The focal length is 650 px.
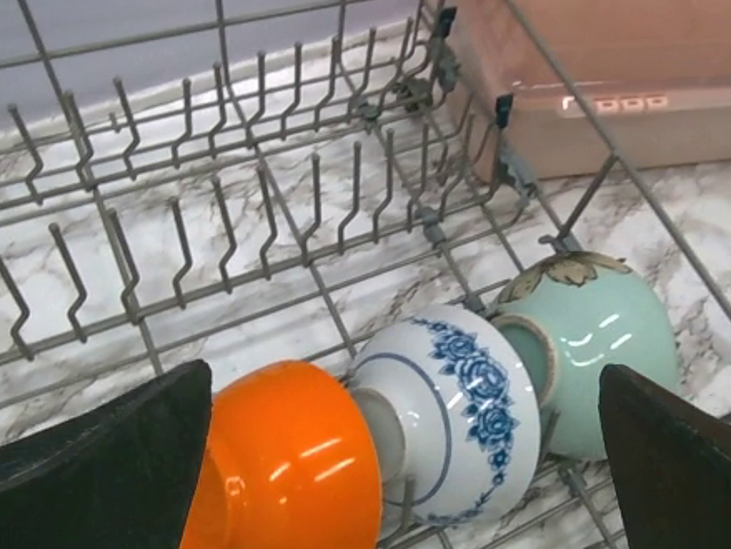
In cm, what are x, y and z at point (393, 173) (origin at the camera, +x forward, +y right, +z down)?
(52.3, 2.3, -8.0)

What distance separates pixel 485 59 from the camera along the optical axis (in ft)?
1.45

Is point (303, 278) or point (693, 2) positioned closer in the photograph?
point (693, 2)

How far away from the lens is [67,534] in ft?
0.31

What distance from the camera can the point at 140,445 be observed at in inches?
4.62

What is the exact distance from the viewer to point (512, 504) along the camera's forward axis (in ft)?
1.02

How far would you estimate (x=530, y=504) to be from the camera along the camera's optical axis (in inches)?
15.81

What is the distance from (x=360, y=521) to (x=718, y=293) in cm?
20.5

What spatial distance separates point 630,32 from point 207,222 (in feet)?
1.03

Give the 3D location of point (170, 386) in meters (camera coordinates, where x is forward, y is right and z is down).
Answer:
(0.132, -0.038, 0.022)

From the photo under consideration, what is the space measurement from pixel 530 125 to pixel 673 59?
10.3cm

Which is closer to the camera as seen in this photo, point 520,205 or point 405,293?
point 520,205

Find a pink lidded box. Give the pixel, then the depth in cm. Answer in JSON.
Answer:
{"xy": [678, 24], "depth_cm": 39.4}

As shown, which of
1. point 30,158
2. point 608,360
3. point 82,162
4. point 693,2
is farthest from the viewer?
point 30,158

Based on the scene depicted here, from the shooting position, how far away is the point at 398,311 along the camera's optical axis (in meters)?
0.46

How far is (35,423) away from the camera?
0.41m

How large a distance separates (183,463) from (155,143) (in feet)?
1.38

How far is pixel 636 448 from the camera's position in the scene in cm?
11.7
